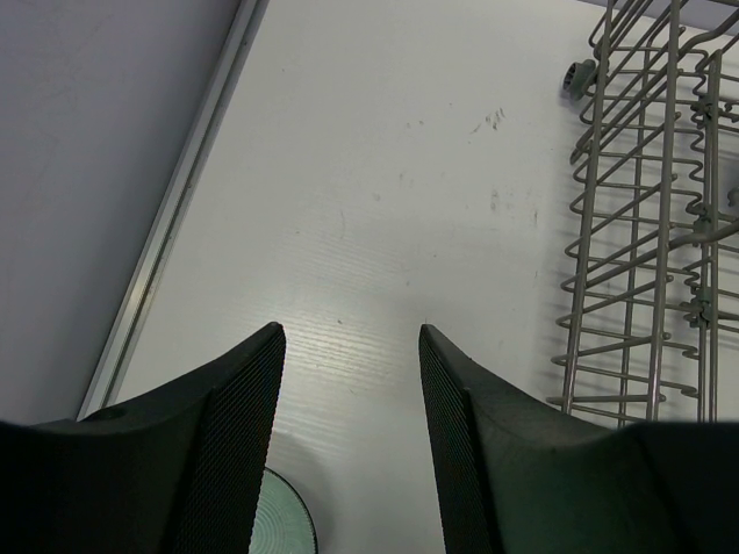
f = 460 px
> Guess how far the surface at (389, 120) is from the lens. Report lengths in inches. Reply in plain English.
Maybe 16.9 in.
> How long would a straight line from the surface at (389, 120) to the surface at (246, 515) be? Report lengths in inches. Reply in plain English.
Approximately 15.1 in.
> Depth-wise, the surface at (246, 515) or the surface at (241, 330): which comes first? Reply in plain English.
It looks like the surface at (246, 515) is nearer.
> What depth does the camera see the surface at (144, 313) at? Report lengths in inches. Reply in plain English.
Looks like 14.8 in.
